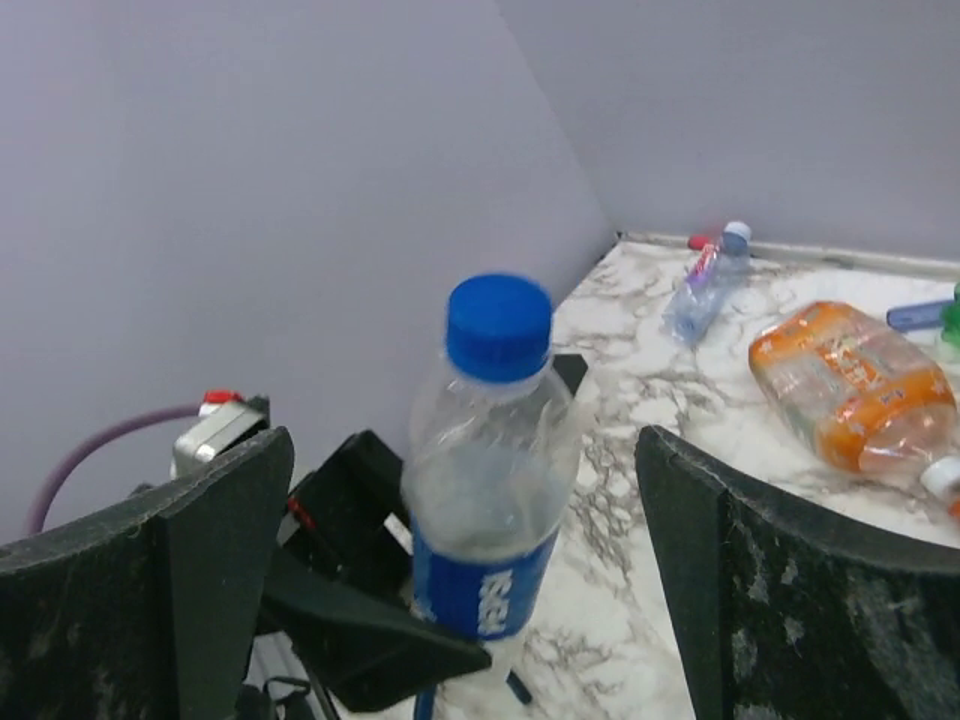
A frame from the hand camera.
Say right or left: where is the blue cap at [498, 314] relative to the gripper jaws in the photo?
right
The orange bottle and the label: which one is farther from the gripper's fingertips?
orange bottle
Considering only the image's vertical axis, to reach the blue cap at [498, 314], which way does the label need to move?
up
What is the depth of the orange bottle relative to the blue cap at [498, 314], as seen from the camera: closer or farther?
farther
